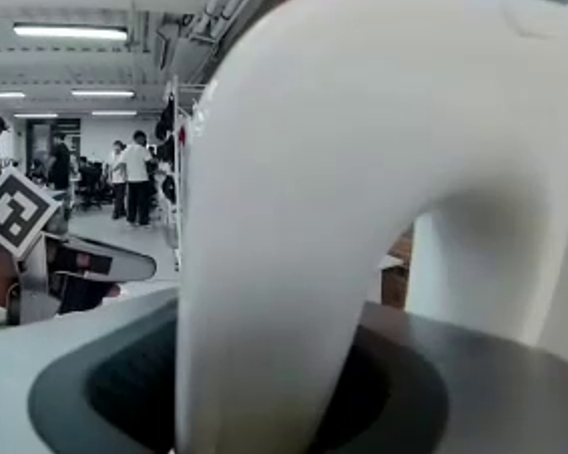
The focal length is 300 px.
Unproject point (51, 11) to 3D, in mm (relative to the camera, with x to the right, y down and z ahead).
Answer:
(-2557, -2246, 2166)

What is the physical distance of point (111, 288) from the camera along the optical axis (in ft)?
1.042

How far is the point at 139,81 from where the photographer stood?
170.22 inches

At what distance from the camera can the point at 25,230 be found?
0.222 m

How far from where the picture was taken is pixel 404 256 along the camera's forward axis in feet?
4.102

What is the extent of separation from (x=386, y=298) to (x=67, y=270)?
1.341m

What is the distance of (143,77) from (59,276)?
200.75 inches

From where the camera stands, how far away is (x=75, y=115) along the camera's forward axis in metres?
4.591

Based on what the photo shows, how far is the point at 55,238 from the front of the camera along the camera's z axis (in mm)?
243

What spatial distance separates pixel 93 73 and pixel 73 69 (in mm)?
355

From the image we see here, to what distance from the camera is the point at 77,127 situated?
4.689 meters

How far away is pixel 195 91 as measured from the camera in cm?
265.7

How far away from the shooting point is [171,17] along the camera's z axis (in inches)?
108.00

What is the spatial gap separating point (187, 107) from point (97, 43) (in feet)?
7.459

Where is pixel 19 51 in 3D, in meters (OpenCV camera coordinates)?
(-4.002, -2.439, 3.009)

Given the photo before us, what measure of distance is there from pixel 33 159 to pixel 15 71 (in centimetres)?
171.5

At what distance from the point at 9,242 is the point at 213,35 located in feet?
10.101

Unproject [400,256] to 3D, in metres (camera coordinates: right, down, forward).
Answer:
(0.481, 0.131, 1.271)
